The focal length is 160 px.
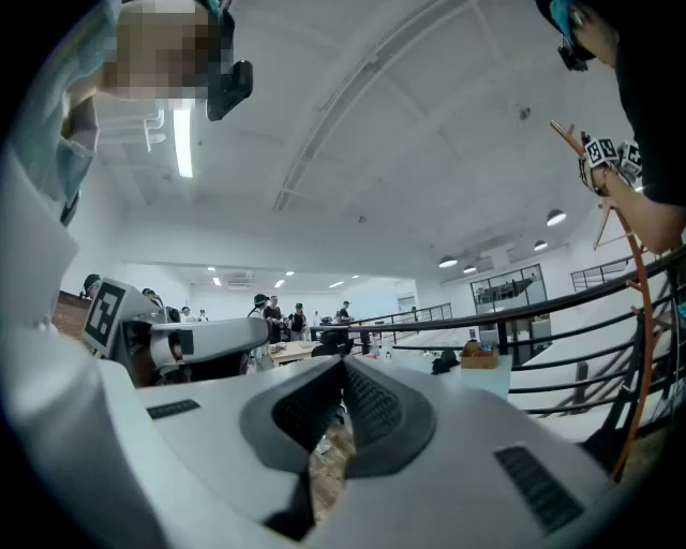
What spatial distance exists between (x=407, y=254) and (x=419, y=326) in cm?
435.1

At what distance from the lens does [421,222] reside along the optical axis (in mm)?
4371

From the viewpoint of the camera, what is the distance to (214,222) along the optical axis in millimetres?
2531

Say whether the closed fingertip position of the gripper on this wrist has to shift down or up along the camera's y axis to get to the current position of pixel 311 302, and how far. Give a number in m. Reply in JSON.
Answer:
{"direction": "down", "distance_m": 1.102}

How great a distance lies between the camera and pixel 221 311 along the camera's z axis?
5.099 m

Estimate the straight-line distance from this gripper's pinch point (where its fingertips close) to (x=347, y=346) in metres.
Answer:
1.542

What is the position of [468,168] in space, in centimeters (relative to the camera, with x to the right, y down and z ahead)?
(257.5, -220.0, 251.6)

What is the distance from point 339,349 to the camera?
141.6 centimetres

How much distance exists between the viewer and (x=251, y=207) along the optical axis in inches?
115.15

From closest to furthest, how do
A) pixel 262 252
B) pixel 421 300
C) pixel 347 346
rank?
pixel 347 346
pixel 262 252
pixel 421 300

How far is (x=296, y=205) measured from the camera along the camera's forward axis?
132.03 inches

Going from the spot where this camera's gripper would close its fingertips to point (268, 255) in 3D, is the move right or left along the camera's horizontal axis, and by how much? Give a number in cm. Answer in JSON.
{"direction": "left", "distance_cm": 150.5}

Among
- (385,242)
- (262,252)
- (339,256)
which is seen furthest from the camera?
(385,242)

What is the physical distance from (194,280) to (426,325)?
279.60 inches

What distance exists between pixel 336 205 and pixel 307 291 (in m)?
3.843

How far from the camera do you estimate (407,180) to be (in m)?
2.974

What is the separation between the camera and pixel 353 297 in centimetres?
643.7

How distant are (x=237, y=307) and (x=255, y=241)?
12.851 ft

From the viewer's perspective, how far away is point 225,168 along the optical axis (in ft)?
6.716

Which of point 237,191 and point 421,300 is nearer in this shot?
point 237,191

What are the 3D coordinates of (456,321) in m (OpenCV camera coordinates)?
(0.849, 0.357, 1.072)

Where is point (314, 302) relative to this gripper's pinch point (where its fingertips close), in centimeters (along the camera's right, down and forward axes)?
(-123.9, 111.0, 637.5)

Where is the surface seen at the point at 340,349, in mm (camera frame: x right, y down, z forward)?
(-44, 691, 1420)

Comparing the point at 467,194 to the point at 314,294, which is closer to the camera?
the point at 467,194

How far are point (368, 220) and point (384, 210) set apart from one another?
533 mm

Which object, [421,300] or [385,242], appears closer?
[385,242]

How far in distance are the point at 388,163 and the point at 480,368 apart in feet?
10.463
